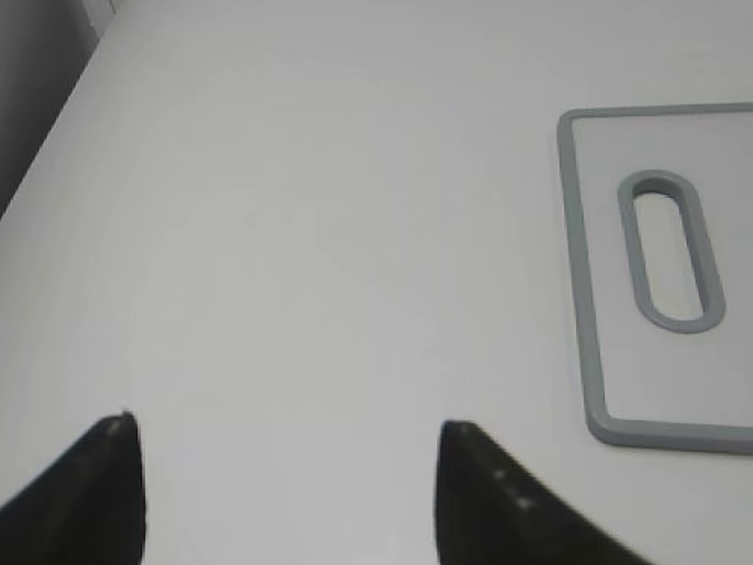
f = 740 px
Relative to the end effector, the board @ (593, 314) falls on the right.
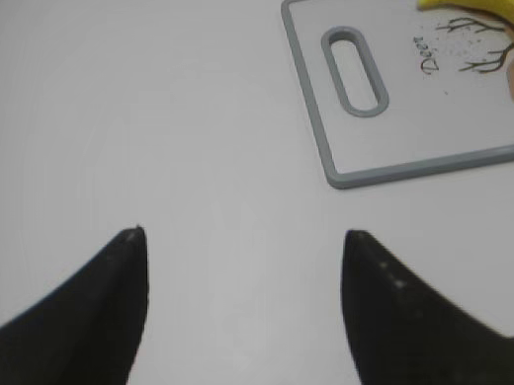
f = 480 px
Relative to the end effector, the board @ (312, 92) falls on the right.
